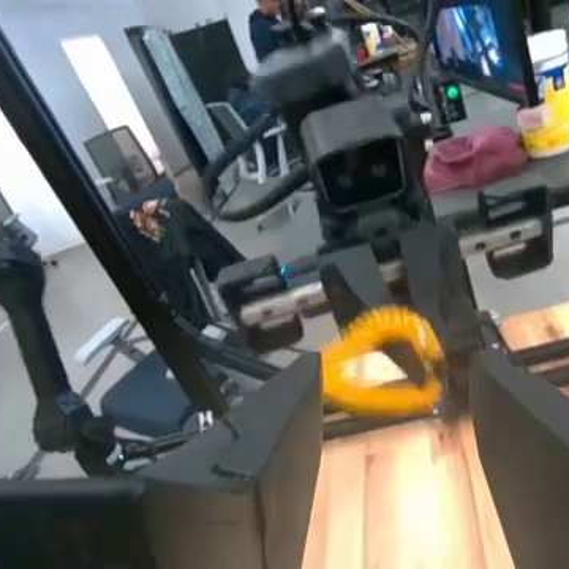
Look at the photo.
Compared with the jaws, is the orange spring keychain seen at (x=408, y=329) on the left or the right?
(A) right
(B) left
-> (A)
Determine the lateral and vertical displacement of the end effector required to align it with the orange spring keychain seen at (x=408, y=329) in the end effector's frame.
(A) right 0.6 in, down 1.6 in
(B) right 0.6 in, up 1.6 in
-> (A)
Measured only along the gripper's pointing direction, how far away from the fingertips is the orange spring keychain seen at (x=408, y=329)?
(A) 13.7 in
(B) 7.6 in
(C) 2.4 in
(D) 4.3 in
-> (D)
